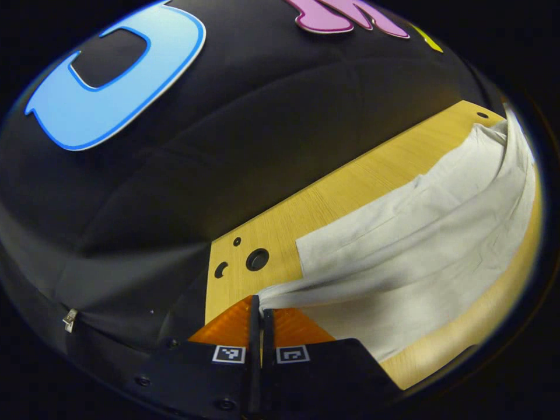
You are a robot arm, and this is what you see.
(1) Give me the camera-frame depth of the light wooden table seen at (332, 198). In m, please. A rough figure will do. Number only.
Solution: 0.37
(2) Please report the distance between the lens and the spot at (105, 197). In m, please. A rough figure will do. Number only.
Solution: 0.23
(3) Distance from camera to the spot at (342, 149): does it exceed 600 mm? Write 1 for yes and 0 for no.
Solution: 0
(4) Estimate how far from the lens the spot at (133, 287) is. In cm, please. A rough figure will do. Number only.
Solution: 34
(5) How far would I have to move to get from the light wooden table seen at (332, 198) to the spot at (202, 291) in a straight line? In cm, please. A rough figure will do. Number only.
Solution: 44
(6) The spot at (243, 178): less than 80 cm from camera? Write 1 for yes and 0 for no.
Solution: 1
